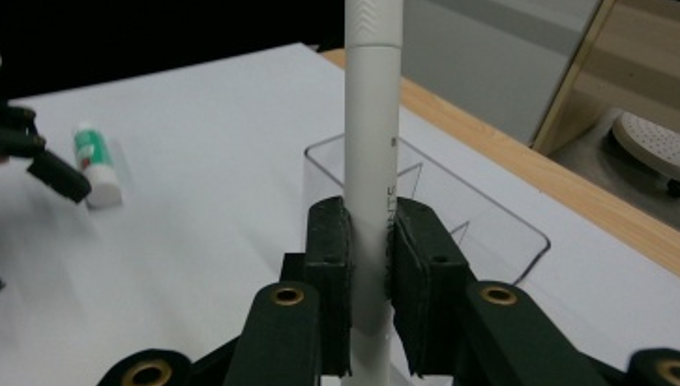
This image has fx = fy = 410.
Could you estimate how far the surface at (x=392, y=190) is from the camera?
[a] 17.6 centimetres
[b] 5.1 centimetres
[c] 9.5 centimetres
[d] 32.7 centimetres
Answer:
[c]
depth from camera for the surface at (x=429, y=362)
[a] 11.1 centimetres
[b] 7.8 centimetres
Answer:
[b]
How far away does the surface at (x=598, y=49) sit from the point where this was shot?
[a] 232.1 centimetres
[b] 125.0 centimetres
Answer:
[b]
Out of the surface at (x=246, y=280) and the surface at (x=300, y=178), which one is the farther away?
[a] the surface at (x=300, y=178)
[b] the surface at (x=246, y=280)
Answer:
[a]
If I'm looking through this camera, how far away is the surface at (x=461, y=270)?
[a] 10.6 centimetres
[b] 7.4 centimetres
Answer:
[b]
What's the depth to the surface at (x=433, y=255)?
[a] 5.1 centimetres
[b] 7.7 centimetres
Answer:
[b]
